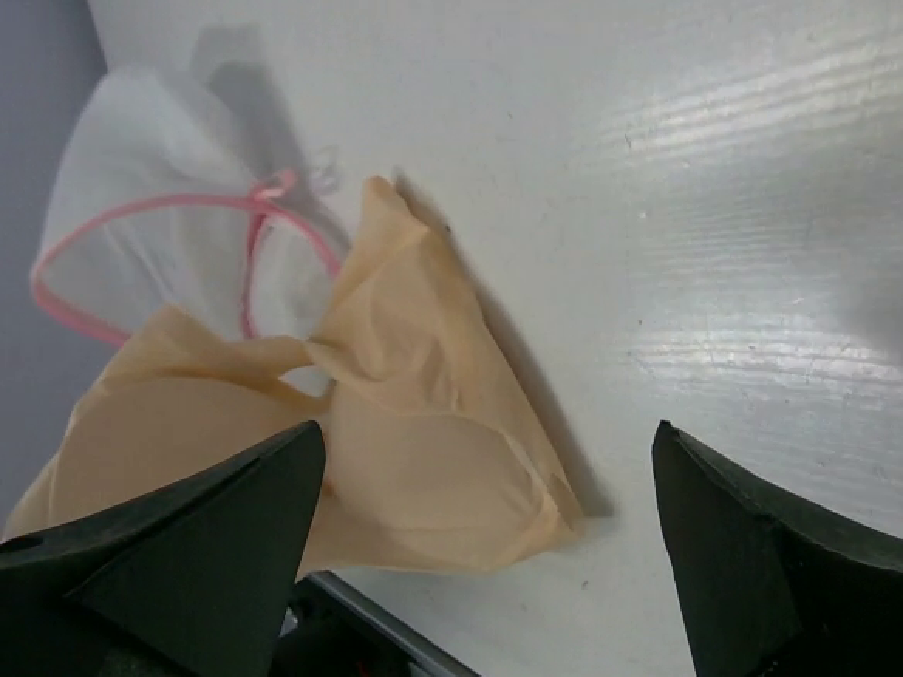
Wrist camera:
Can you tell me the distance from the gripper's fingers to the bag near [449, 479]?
Roughly 13.4 centimetres
